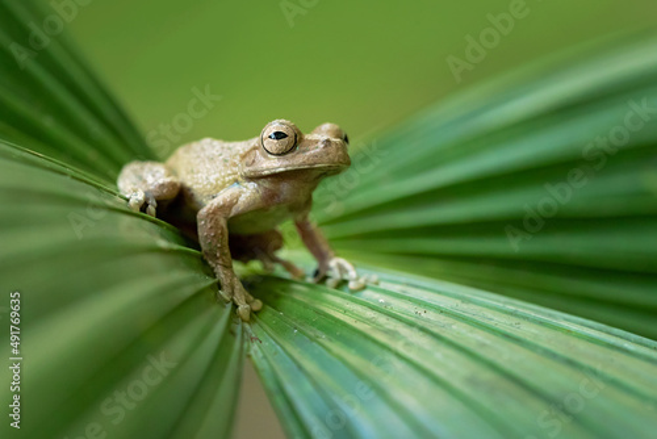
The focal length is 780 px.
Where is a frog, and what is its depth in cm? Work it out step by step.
Pixel: (246, 201)
Opposite edges: (117, 183), (375, 280)
Apparent span = √((375 − 117)² + (280 − 183)²) = 276 px
Actual span ≈ 4.8 cm
Depth = focal length × actual span / apparent span = 780 × 4.8 / 276 = 13.6 cm
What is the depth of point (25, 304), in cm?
8.5
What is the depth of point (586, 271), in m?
0.138
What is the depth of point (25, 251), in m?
0.087
